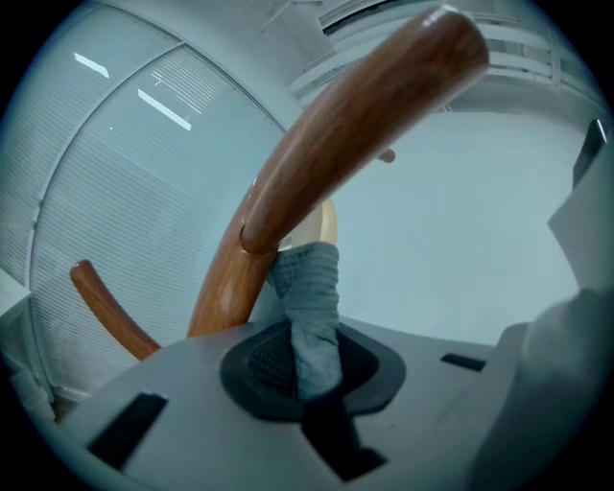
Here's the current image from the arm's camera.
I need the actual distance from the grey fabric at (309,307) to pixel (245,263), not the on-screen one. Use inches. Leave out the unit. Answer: 2.1
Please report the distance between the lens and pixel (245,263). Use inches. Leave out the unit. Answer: 3.8
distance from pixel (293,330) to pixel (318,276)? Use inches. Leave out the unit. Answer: 1.6
